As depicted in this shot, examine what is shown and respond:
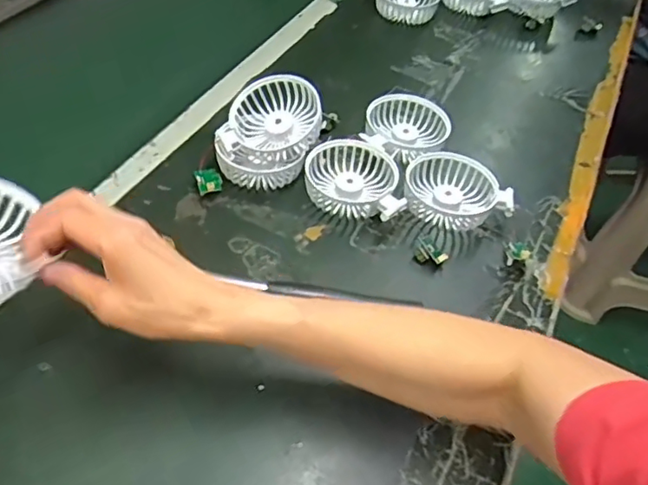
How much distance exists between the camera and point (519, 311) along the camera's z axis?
0.521 metres

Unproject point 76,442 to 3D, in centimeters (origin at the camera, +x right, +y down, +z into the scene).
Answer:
(-17.0, 13.7, 40.8)

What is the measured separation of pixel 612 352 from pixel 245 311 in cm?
120.7

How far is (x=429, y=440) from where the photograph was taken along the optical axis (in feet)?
1.423

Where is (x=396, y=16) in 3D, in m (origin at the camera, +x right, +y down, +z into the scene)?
(0.102, -0.321, 0.835)

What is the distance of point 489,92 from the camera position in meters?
0.754

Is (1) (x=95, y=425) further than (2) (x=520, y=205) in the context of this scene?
No

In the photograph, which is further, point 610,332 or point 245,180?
point 610,332

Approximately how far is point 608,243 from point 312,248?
39.07 inches

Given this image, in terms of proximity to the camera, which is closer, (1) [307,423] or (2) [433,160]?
(1) [307,423]

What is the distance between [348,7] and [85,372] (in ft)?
2.102

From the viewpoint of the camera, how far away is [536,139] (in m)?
0.696

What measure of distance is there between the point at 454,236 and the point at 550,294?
0.101 m

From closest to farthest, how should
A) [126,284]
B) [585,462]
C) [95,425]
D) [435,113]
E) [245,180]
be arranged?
[585,462] → [126,284] → [95,425] → [245,180] → [435,113]

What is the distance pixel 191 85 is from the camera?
0.831 meters

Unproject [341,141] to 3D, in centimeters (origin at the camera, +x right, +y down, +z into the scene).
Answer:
(1.7, -10.2, 59.8)

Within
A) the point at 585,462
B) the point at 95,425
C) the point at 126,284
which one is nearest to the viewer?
the point at 585,462

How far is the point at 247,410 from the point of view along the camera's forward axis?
0.433m

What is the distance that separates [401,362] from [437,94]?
44.5 cm

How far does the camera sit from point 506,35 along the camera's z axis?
0.846 m

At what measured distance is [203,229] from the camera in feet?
1.782

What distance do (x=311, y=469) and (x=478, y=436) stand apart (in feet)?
0.408

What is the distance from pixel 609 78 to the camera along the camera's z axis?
2.651ft
